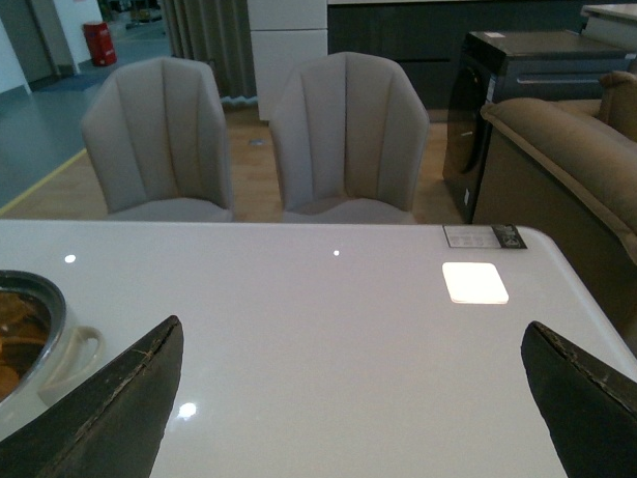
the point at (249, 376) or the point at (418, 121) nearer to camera The point at (249, 376)
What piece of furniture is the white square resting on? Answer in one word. Table
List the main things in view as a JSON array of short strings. ["white table", "two grey chairs", "round pot with brown contents", "white square", "brown sofa", "dark appliance", "red bin-like object", "curtain", "two dark gripper fingers"]
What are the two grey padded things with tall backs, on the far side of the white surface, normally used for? They are chairs, used for sitting on.
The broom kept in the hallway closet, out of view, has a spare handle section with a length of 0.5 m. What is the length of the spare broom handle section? 0.5 m
